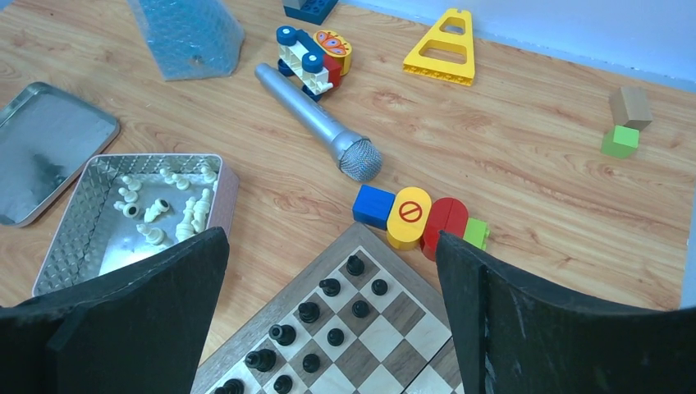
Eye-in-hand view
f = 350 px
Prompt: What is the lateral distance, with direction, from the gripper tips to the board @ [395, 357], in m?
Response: Probably 0.052 m right.

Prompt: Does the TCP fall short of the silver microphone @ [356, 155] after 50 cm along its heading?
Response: nope

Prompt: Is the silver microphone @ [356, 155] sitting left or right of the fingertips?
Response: Easy: right.

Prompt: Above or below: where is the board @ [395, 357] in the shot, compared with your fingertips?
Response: The board @ [395, 357] appears below the fingertips in the shot.

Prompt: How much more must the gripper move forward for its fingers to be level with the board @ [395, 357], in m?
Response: Close to 0.008 m.

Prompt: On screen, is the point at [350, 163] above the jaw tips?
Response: Yep.

